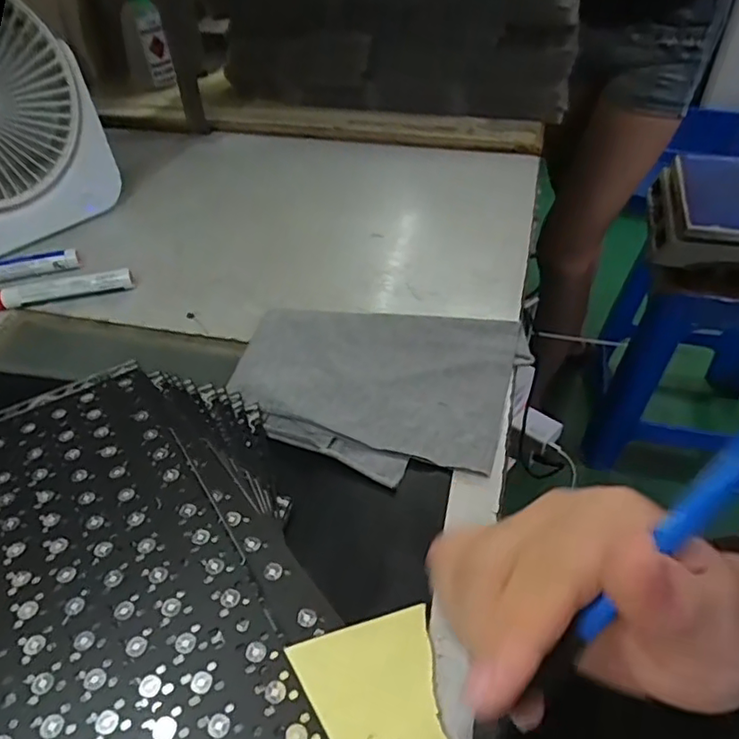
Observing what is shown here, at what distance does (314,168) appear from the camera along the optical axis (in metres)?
0.62

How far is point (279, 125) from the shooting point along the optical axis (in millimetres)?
721

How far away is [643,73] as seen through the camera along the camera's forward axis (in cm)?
108.5

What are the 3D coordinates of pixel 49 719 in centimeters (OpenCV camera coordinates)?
(-12.8, 14.0, 22.5)

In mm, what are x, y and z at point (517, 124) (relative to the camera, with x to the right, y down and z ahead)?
(170, -283, 702)

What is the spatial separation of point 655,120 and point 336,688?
1171mm

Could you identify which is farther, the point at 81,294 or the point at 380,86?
the point at 380,86

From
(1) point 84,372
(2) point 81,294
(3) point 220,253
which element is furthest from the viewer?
(3) point 220,253

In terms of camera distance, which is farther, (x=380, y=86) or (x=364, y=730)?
(x=380, y=86)

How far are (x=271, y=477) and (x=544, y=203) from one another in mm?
1212

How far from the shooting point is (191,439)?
1.128 feet

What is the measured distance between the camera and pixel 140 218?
563mm

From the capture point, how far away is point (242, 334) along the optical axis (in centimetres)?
42.4

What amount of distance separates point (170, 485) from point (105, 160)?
0.37m

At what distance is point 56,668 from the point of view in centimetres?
24.0

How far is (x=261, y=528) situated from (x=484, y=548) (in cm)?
14.2

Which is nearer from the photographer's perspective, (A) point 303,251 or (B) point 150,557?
(B) point 150,557

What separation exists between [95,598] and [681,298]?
1.13 meters

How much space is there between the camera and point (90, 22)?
0.87 metres

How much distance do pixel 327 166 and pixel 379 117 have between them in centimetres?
14.5

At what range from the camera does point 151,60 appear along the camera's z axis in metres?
0.80

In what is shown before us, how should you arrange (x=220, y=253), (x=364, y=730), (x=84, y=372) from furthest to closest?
1. (x=220, y=253)
2. (x=84, y=372)
3. (x=364, y=730)

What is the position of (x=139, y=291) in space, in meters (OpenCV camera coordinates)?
(-0.187, -0.063, 0.473)
